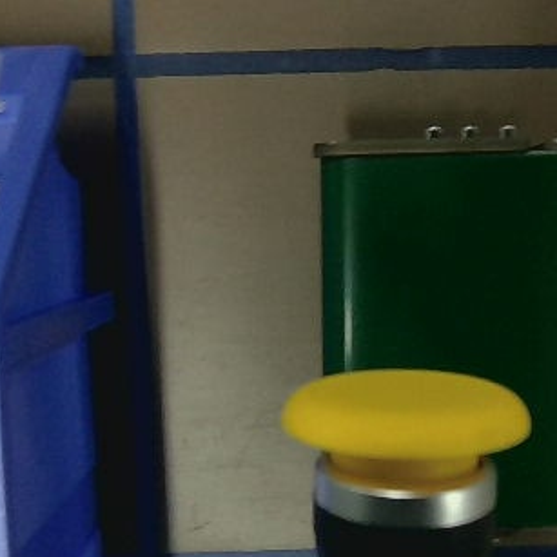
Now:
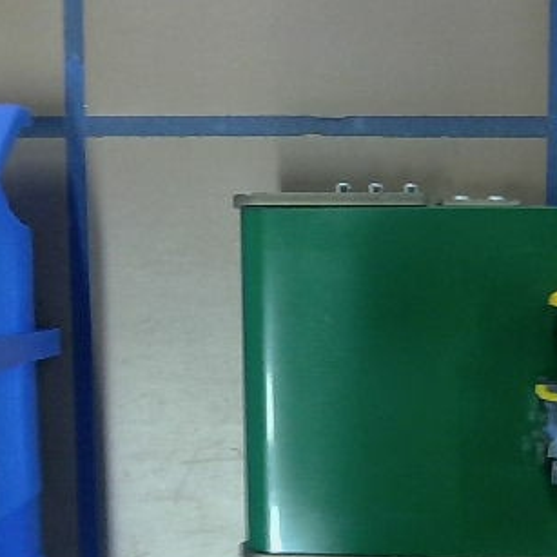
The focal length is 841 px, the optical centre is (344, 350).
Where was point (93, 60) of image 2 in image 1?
out of view
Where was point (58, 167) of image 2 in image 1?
[105, 112]
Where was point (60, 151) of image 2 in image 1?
[108, 94]
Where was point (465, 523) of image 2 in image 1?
out of view
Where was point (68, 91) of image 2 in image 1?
[116, 26]
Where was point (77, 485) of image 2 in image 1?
[136, 453]
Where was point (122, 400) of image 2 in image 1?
[181, 363]
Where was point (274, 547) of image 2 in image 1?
hidden
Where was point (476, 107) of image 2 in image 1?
out of view
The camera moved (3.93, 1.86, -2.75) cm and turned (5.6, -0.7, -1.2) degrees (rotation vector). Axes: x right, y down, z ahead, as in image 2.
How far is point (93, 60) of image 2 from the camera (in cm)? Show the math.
Match in image 1: out of view, so can't triangulate
Depth ≈ 41.6 cm
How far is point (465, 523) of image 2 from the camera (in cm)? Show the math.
Match in image 1: out of view, so can't triangulate
Depth ≈ 36.4 cm
